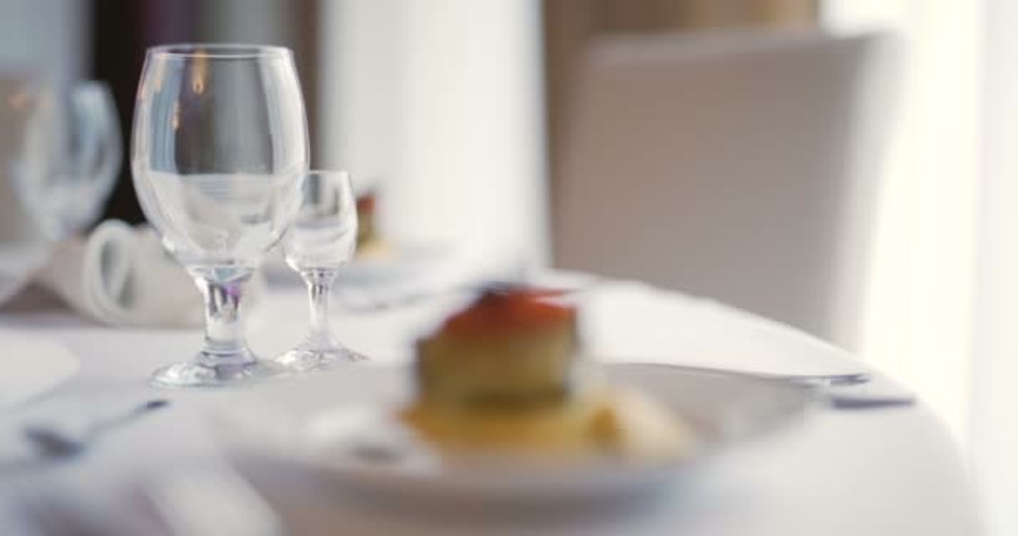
- the wine glass @ (218, 180) z distance from camera: 1010 mm
- range the small stemmed glass @ (322, 263) to the surface at (432, 453): 346 mm
- proximity winner the small stemmed glass @ (322, 263) vs the dessert on plate @ (528, 386): The dessert on plate
- the surface at (432, 453) camera depth: 786 mm
- the surface at (476, 325) observed depth: 799 mm
- 3D dist the wine glass @ (218, 180) to the dessert on plate @ (528, 386): 282 mm
- lens-to-surface at (486, 362) distance: 796 mm
